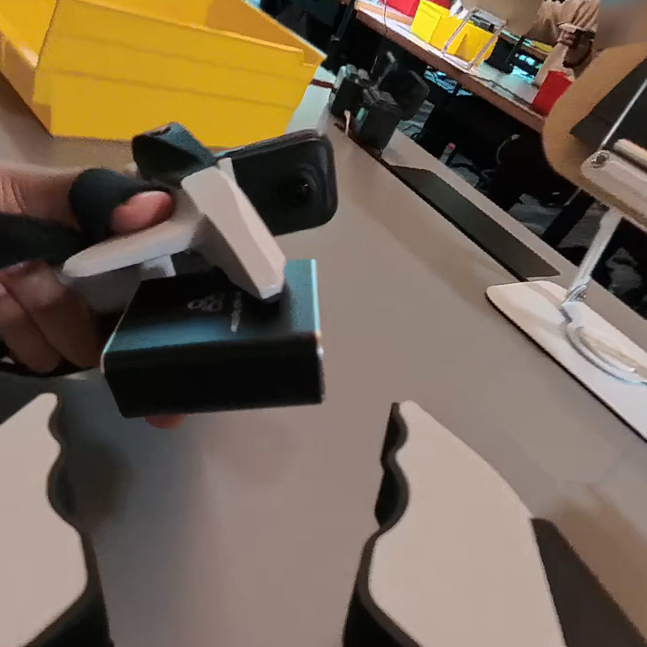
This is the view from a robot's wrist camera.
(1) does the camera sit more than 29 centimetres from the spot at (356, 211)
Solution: yes
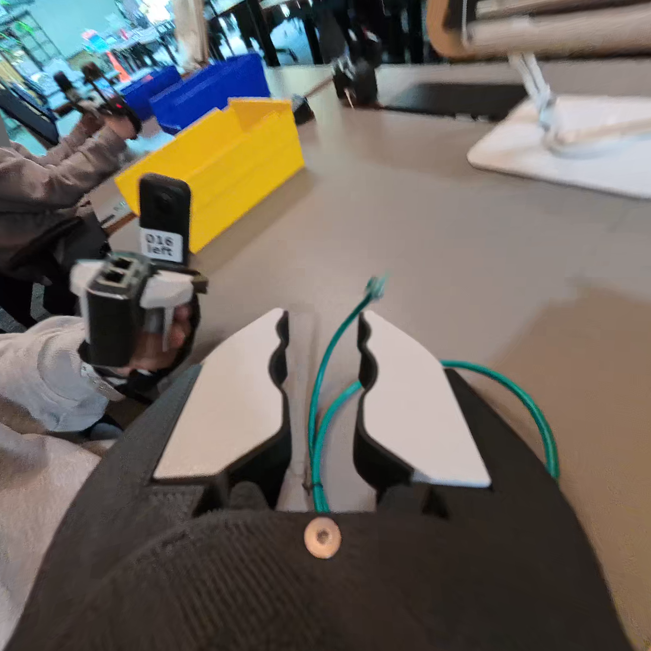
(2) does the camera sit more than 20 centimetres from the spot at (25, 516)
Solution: yes
